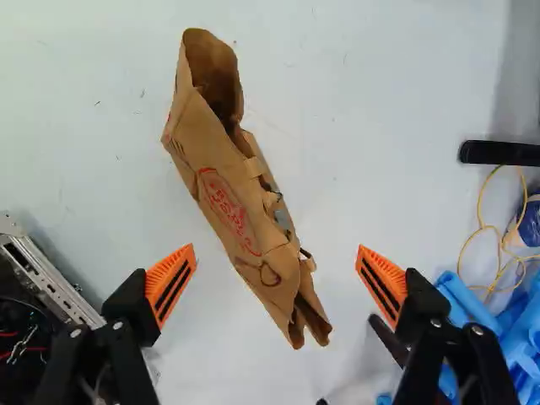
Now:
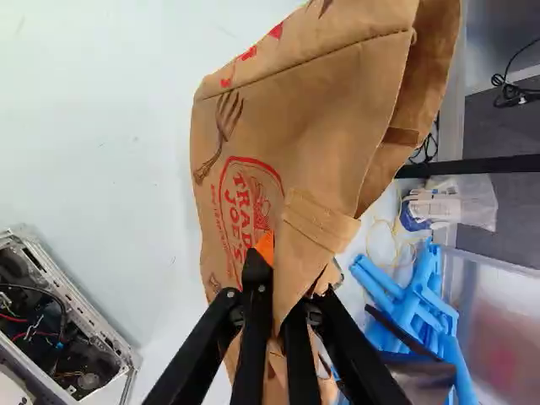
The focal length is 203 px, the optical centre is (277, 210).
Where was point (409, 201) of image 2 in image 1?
[538, 202]
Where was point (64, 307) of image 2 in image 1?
[58, 320]
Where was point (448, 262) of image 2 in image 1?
out of view
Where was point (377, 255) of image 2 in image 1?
[471, 273]
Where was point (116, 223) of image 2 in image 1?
[124, 212]
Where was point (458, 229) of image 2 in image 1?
out of view
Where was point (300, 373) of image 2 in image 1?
on the gripper
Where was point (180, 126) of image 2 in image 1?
hidden
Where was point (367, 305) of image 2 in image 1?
hidden
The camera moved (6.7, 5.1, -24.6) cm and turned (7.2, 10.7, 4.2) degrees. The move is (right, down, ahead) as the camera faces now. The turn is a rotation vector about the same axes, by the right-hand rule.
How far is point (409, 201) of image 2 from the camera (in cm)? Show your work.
Match in image 1: (538, 202)
Lens distortion: too large to triangulate
Depth by eye ≈ 103.8 cm
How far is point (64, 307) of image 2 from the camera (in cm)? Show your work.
Match in image 1: (58, 320)
Lens distortion: too large to triangulate
Depth by eye ≈ 53.0 cm
